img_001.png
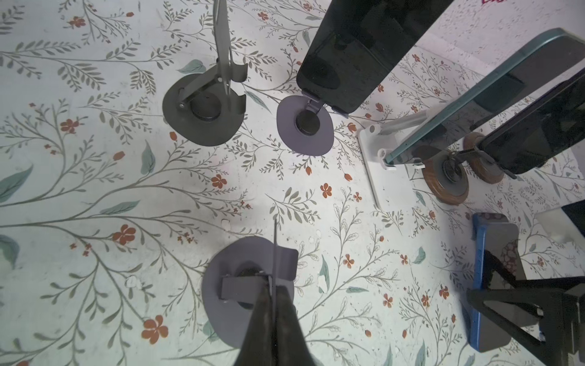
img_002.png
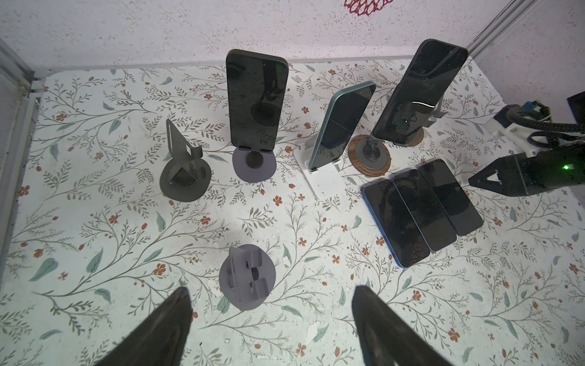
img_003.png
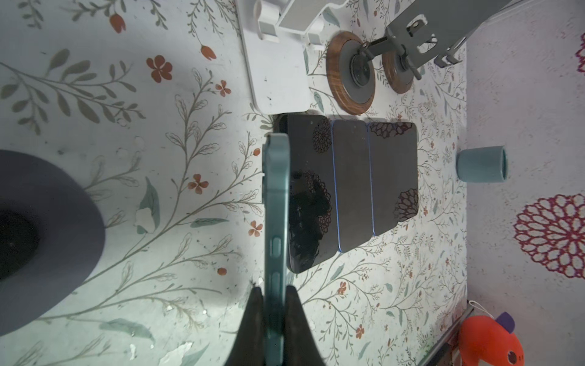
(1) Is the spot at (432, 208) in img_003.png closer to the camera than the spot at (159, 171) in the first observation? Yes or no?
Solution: no
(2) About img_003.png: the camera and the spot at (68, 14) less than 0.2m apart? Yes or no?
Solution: yes
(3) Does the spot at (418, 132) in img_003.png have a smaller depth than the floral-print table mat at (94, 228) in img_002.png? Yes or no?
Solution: no
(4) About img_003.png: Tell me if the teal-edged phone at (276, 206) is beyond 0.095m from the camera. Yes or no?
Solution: no
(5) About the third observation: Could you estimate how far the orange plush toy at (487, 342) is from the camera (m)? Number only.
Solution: 0.428
